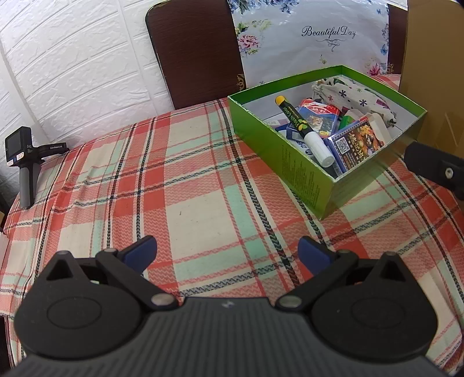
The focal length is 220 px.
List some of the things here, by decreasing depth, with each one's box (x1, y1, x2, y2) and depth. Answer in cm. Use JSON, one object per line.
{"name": "white floral bag", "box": [228, 0, 389, 88], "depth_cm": 38.8}
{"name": "dark brown chair", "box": [146, 0, 407, 109], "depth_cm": 38.1}
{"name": "red and blue card pack", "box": [287, 99, 340, 140], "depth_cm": 26.3}
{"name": "white patterned pouch", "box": [312, 76, 396, 127], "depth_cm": 25.6}
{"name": "green box", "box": [229, 66, 426, 218], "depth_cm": 19.9}

